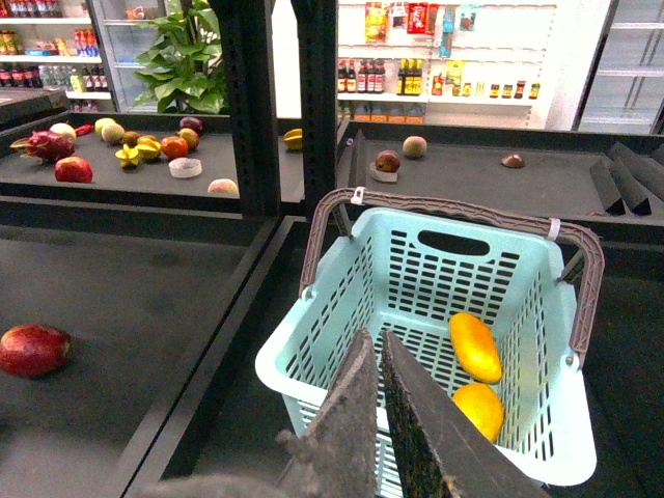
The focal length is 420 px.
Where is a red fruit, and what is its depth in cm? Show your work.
Pixel: (33, 351)
Edge pixels: (35, 324), (35, 378)
Span in pixels = 378 - 324 = 54 px
Real span ≈ 7.7 cm
Depth = focal length · real span / span in pixels = 420 · 7.7 / 54 = 59.9 cm
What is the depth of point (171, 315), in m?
0.715
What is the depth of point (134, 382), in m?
0.585
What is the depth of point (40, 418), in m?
0.534
